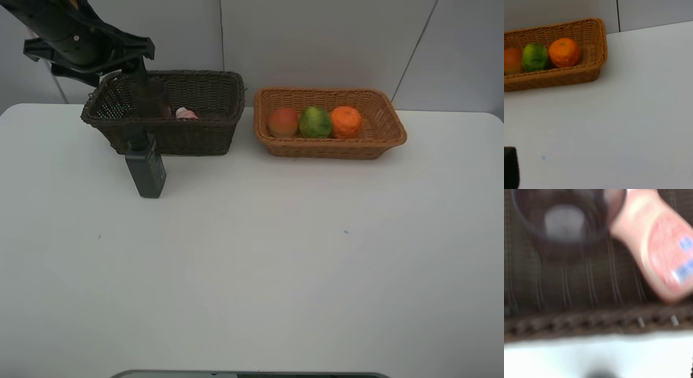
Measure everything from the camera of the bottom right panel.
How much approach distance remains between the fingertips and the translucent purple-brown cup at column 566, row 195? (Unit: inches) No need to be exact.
about 8in
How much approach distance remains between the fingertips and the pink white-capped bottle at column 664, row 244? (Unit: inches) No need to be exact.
about 5in
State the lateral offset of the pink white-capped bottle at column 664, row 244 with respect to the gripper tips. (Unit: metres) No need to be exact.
right 0.06m
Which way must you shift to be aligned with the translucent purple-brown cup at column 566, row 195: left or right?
left
